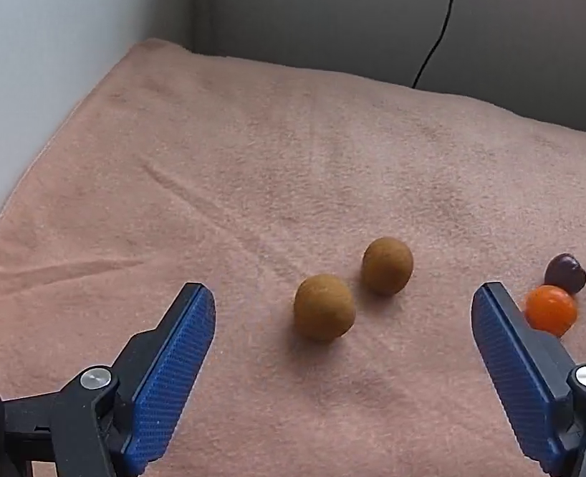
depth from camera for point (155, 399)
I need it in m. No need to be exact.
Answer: 0.08m
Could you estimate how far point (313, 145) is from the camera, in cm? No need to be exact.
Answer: 27cm
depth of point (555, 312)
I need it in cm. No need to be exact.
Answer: 19cm
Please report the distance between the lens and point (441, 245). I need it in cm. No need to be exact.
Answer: 23cm
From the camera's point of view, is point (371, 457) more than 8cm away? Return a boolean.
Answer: True
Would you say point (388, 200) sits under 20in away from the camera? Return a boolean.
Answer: True
